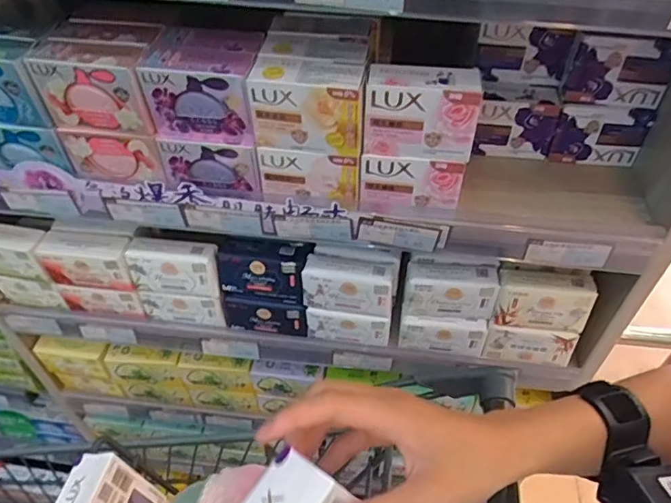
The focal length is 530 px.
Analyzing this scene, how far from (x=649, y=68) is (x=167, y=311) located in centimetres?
59.9

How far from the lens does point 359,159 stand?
0.457 meters

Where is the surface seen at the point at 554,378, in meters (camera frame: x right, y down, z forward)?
(0.276, 0.161, 0.654)

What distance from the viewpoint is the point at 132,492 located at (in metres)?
0.479

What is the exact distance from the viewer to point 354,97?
1.335ft

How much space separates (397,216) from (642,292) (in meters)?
0.275

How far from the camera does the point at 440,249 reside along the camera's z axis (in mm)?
520

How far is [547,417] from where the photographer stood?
1.061ft

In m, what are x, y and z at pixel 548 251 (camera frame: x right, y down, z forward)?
(0.207, 0.000, 0.502)

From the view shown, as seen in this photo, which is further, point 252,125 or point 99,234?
point 99,234

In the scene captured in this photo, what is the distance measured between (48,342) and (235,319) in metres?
0.310

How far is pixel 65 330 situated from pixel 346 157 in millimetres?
485

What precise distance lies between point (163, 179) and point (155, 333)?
27.5 cm

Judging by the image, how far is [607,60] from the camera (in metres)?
0.500

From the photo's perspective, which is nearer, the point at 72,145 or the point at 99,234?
the point at 72,145

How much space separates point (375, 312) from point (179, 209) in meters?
0.246

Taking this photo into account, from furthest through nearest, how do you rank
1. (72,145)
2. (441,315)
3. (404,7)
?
(441,315) → (72,145) → (404,7)

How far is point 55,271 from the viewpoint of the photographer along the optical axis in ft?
2.085

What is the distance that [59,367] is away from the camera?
811 mm

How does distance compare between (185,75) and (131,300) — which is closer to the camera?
(185,75)

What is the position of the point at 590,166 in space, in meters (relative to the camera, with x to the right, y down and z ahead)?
(0.280, -0.093, 0.568)

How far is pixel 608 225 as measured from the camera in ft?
1.582

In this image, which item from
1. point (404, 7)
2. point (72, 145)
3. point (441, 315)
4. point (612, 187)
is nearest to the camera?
point (404, 7)
